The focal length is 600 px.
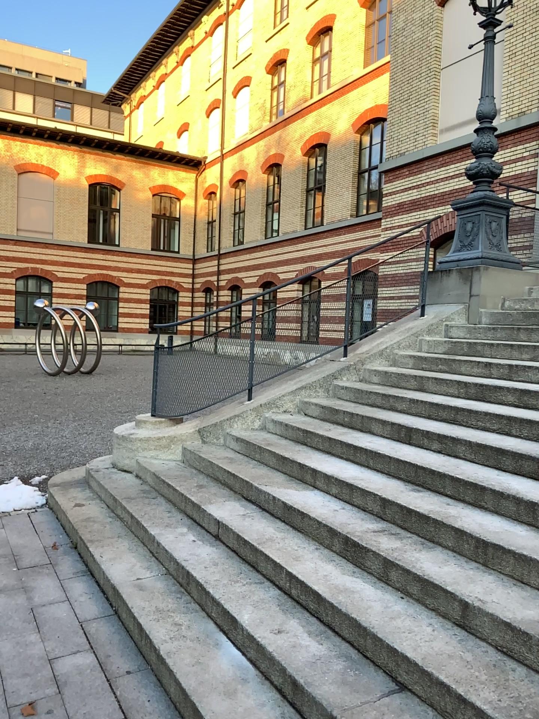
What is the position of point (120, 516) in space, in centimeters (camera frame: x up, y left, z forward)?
(-123, 110, 443)

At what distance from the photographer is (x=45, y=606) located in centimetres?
342

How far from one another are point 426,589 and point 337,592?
400 millimetres

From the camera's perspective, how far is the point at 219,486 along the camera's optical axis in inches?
175

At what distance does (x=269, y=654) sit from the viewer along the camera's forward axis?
8.25 feet

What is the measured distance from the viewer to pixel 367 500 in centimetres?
356

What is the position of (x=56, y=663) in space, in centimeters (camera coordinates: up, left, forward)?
(-150, 103, 288)

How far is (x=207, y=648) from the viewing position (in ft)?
9.02

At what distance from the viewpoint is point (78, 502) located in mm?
4965

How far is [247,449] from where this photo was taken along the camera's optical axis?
4.83 meters

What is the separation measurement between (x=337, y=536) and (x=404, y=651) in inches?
38.8

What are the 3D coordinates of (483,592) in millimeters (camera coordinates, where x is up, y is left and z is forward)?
(-992, -883, 2453)

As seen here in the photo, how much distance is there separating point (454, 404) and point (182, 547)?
2143 mm

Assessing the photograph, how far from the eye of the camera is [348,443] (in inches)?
171

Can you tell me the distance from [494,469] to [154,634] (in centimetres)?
202

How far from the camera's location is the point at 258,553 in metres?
3.31

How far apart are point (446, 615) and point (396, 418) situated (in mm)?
1960
